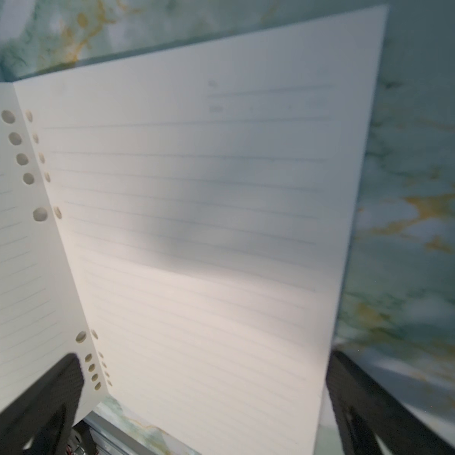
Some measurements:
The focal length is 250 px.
Q: What about the lined page @ (201, 146), within 0.1 meters of the jaw tips?
A: Yep.
Q: in gripper frame, up/down to the notebook in m? Leave out the unit. Positive means up.
A: +0.039
Q: Is the target, the notebook, left or right of where the fingers are?
A: left
